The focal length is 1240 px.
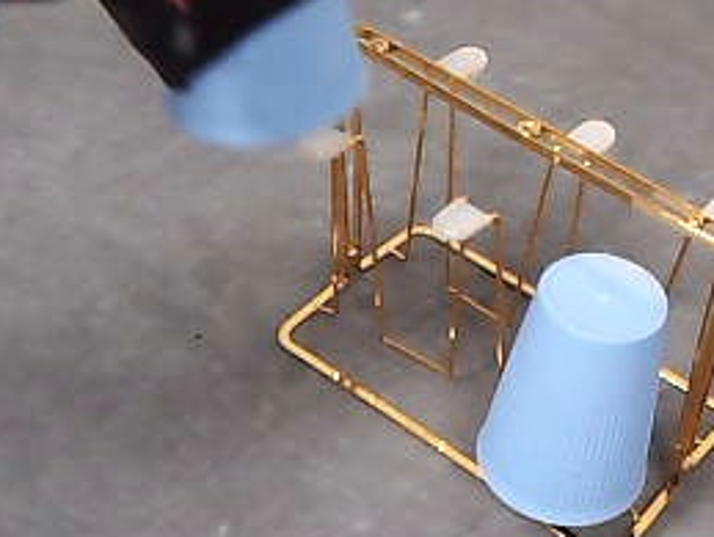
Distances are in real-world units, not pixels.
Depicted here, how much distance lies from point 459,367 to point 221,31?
0.291m

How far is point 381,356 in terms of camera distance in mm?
679

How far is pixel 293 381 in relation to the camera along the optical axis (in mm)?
665

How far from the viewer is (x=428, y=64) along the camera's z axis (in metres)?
0.601

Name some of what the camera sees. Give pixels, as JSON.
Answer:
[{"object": "gold wire cup rack", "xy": [696, 298]}]

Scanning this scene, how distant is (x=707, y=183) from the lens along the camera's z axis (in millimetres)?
785

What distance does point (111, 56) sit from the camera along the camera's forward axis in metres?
0.859

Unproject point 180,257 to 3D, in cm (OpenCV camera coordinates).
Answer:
(-9.9, -0.6, 72.9)

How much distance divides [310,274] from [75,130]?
18.6 centimetres

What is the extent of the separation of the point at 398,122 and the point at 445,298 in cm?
16.0

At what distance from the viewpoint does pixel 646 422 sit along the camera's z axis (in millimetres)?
534

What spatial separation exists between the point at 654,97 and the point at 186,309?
1.185 feet

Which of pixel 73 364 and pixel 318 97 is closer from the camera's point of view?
pixel 318 97

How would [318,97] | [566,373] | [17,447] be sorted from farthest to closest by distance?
1. [17,447]
2. [566,373]
3. [318,97]

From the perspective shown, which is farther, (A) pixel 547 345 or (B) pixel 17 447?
(B) pixel 17 447

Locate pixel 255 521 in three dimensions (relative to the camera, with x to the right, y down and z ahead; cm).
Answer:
(-4.9, 12.2, 60.2)

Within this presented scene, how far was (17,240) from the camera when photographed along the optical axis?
0.735 meters

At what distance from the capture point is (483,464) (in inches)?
22.35
